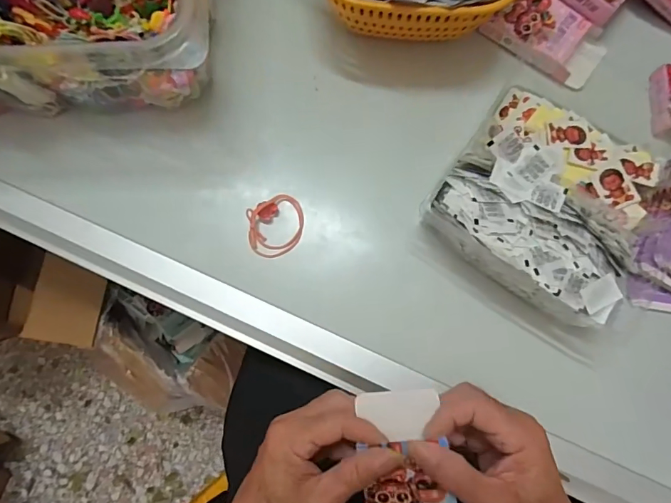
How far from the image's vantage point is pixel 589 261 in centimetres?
34.6

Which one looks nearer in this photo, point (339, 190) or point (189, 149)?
point (189, 149)

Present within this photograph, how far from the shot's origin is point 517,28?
0.42 meters

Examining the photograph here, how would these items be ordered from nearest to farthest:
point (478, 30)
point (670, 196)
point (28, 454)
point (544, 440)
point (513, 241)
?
point (544, 440) → point (513, 241) → point (670, 196) → point (478, 30) → point (28, 454)

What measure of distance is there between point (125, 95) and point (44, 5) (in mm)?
97

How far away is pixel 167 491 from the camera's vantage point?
3.172 ft

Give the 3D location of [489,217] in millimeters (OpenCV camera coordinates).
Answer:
(123, -27, 341)

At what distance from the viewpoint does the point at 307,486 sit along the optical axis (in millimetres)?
299

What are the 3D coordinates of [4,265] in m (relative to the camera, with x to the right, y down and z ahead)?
(-0.784, 0.033, 1.004)

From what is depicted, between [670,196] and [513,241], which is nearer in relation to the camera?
[513,241]

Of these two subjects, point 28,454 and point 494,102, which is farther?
point 28,454

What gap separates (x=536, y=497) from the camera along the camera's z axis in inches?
10.87

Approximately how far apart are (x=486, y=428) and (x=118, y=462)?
3.227ft

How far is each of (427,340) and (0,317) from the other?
1.05 meters

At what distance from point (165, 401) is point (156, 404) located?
0.02 metres

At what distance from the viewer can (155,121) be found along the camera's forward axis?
422 mm

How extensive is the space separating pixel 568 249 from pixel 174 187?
0.37 metres

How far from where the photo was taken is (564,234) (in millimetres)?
346

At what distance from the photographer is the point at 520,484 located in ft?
0.92

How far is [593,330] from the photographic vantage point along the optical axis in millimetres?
356

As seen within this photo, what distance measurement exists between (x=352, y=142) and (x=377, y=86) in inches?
2.48

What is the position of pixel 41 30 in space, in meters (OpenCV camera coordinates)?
(-0.249, -0.187, 0.359)

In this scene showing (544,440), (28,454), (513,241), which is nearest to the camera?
(544,440)
